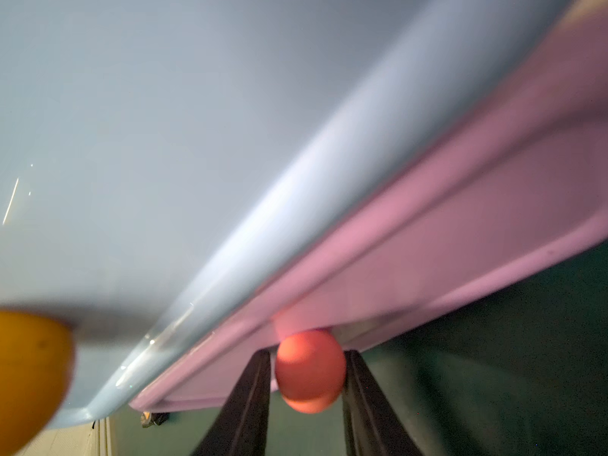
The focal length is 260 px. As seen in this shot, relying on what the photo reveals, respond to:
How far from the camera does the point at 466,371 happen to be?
0.091 m

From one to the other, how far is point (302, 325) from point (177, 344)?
0.041m

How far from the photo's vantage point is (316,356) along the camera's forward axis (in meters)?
0.083

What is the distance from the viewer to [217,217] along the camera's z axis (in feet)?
0.158

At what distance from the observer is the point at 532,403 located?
3.07 inches

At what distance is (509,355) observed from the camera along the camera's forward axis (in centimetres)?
8.5

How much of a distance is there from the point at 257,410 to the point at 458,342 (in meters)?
0.073

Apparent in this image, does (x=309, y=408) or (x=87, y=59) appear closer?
(x=87, y=59)

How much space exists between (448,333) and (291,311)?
0.063 m

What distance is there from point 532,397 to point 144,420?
35.1 centimetres

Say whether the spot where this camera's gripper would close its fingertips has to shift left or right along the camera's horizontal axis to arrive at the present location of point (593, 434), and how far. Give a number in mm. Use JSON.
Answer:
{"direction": "right", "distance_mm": 73}

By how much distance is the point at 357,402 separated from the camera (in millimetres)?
73

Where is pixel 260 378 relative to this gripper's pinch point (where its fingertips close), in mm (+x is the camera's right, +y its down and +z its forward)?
(-14, -6, -15)

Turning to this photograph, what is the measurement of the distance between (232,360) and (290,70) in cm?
9.8

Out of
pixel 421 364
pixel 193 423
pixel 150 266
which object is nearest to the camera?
pixel 150 266

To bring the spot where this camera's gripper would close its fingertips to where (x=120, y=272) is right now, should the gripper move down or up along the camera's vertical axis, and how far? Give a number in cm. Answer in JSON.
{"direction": "up", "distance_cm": 4.1}

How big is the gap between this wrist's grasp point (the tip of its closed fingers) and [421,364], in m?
0.045

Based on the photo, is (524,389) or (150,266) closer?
(150,266)

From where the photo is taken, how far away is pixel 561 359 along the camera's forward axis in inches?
3.02

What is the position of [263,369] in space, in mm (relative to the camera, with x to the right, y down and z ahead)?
(-14, 43, 84)

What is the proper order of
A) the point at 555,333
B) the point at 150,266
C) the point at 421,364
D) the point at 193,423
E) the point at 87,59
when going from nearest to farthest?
1. the point at 87,59
2. the point at 150,266
3. the point at 555,333
4. the point at 421,364
5. the point at 193,423

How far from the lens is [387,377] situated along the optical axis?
4.31 inches

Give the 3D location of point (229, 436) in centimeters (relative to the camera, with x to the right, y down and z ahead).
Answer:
(-1.7, 4.5, 5.9)

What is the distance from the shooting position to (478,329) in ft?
0.303

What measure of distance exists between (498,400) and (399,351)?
3.3 cm

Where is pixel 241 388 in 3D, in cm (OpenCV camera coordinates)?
(-1.8, 4.3, 7.4)

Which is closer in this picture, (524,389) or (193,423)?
(524,389)
